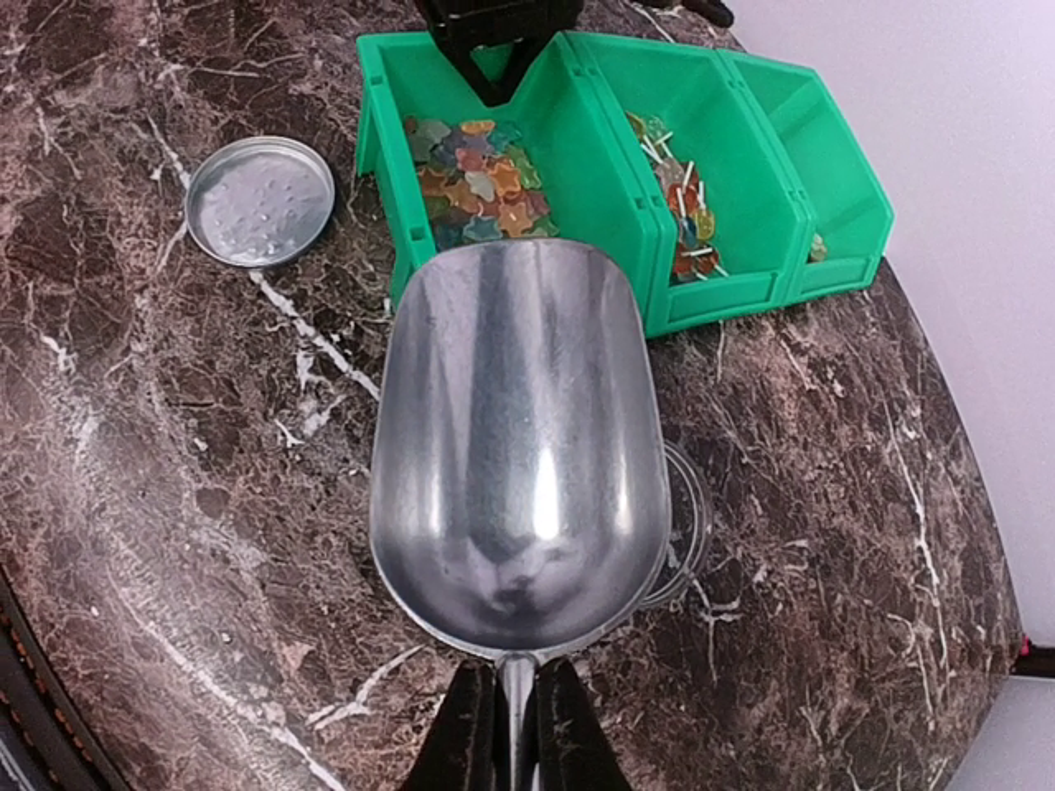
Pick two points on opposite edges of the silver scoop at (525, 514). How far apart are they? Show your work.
Physical size ≈ 5.4 cm
Opposite edges: (371, 514), (670, 514)
Size in the image = 670 - 371 = 299 px
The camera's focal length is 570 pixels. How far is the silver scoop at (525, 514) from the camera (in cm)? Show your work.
Depth = focal length × physical size / size in the image = 570 × 5.4 / 299 = 10.3 cm
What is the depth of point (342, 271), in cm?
29.2
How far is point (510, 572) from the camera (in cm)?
9.3
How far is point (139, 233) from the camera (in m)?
0.26
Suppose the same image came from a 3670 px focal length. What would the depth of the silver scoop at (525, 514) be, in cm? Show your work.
Depth = focal length × physical size / size in the image = 3670 × 5.4 / 299 = 66.3 cm
